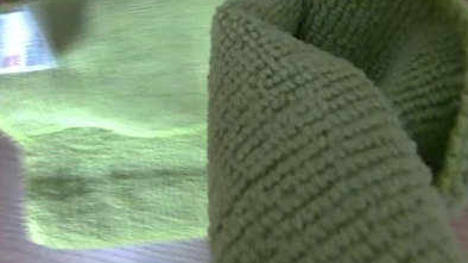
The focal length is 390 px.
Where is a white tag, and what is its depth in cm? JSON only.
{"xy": [17, 52], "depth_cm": 15.3}
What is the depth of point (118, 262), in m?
0.192
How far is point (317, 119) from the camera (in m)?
0.067
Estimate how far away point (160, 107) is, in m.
0.165
